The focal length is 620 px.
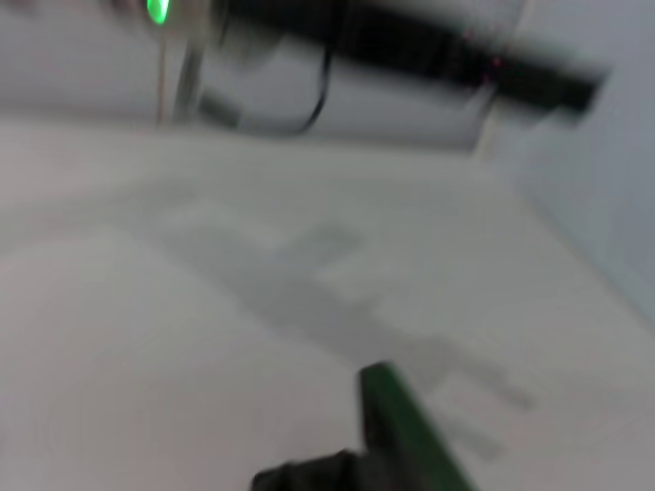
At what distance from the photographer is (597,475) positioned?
0.36 meters

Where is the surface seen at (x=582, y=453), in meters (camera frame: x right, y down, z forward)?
(0.149, 0.124, 0.376)

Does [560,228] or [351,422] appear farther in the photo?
[560,228]

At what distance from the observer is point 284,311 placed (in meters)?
0.43

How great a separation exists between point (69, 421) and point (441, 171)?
469 mm

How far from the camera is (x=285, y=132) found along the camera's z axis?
694 millimetres

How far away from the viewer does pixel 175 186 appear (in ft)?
1.80

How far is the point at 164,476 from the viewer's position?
31.7 centimetres

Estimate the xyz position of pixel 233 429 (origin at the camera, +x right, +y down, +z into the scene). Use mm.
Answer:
(-56, 101, 347)

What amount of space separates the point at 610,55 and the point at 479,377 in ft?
1.05

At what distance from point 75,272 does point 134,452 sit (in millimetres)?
155

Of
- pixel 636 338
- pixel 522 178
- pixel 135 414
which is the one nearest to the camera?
pixel 135 414

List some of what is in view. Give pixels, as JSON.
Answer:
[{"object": "case", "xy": [404, 423]}]

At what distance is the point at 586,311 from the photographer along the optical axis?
496mm

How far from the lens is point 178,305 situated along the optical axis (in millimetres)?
419

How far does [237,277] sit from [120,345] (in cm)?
10.1

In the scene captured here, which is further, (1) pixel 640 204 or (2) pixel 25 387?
(1) pixel 640 204

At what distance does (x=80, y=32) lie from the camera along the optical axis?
1.936 ft
